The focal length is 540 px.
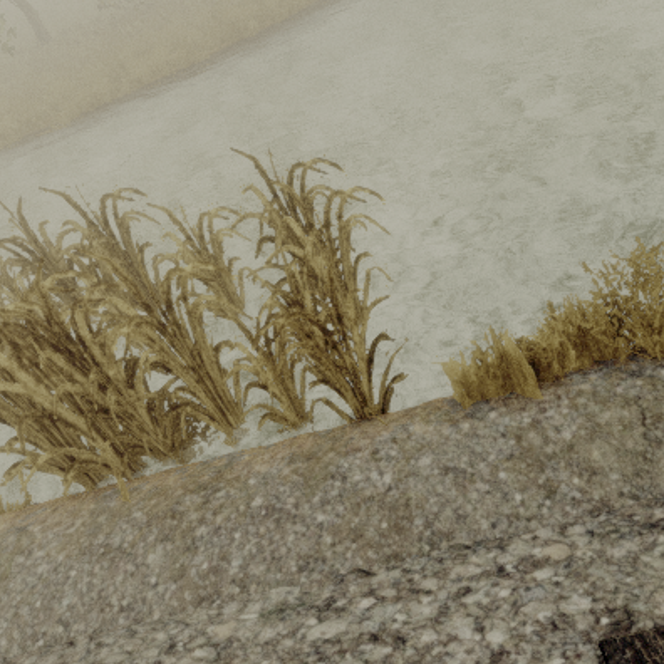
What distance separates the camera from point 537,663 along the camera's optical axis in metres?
2.01

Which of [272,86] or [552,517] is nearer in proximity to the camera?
[552,517]

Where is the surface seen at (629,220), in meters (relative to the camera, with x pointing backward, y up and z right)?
(-5.06, 1.10, 2.94)

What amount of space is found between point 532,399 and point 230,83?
11513mm

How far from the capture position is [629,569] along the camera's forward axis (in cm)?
215

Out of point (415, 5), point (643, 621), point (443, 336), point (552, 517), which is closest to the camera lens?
point (643, 621)

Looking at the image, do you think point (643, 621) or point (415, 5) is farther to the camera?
point (415, 5)

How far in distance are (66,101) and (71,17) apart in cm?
1672

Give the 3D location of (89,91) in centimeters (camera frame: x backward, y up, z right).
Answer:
(-1367, 591, -588)

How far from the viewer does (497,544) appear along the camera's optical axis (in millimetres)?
2490

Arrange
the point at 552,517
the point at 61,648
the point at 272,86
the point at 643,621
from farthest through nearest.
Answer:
the point at 272,86, the point at 61,648, the point at 552,517, the point at 643,621

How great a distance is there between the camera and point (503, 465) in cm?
279

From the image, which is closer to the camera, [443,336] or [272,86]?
[443,336]

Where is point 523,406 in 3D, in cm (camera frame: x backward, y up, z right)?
(-308, -44, 114)

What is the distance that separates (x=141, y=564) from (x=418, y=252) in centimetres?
397

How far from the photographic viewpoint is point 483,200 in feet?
20.0

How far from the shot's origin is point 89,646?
281cm

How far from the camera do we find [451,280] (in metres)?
5.25

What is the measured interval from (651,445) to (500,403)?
2.75 feet

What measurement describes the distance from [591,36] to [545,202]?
4868 millimetres

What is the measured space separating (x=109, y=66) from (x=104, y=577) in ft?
49.2

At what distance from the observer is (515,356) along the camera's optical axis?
10.1 feet

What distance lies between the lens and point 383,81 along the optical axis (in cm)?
974
